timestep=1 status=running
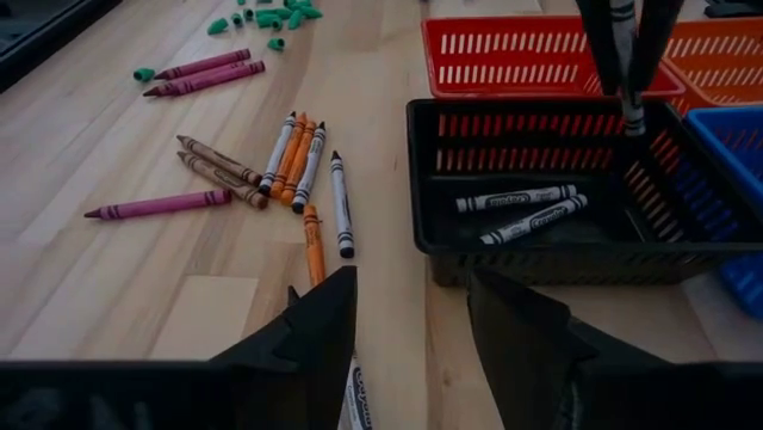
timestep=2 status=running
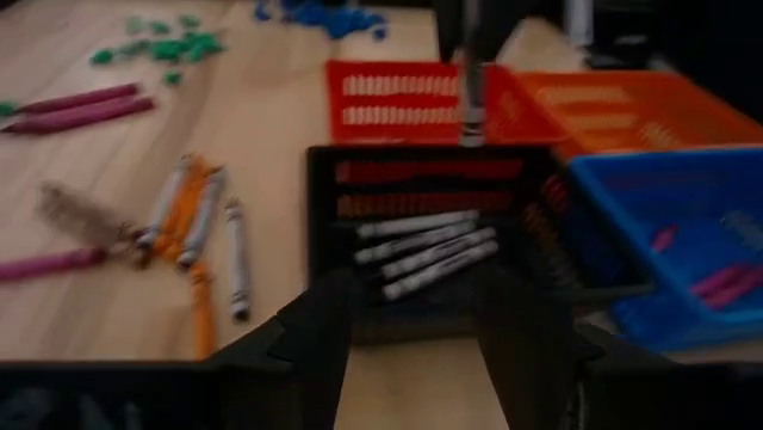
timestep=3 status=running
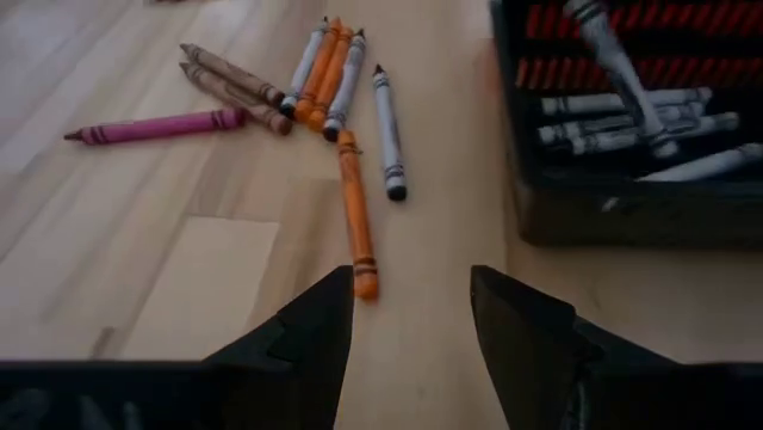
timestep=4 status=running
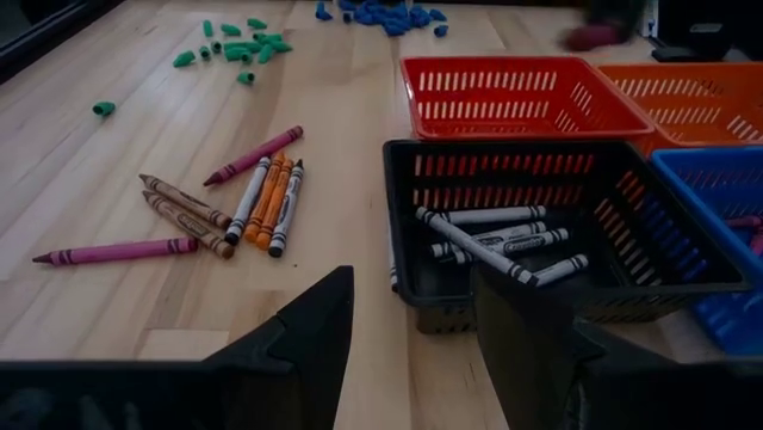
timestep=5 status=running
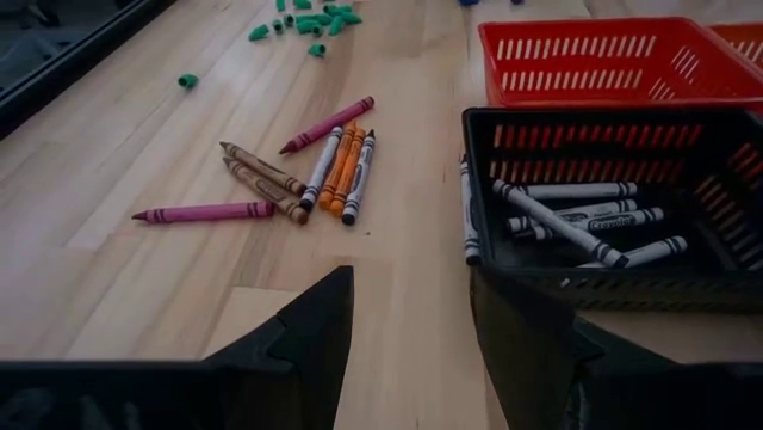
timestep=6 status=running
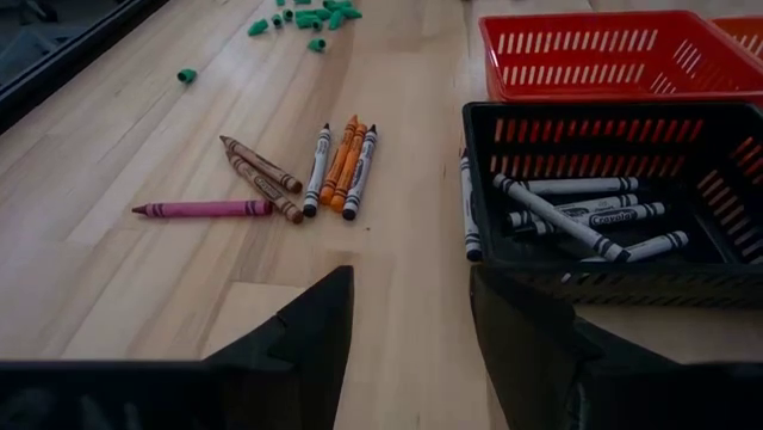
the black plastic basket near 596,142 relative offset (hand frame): 11.5 centimeters right, 2.0 centimeters up and 13.2 centimeters forward.
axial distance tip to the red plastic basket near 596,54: 22.5 centimeters.
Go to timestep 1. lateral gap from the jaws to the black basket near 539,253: 5.7 centimeters right.
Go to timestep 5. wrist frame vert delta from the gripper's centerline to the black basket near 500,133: 2.5 centimeters up.
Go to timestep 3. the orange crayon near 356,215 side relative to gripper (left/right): Left.
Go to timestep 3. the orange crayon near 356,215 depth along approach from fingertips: 5.2 centimeters.
